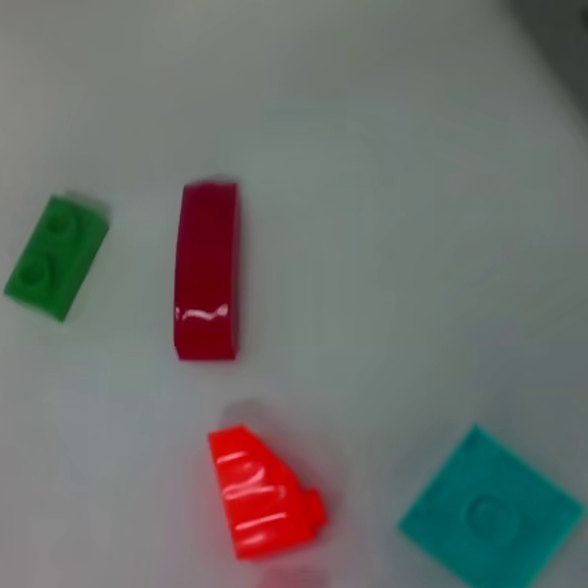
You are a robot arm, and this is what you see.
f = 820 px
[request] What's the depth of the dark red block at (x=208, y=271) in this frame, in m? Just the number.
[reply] 0.217
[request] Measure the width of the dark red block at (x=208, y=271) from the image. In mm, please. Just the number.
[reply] 17
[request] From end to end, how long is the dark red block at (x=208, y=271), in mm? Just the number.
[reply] 50
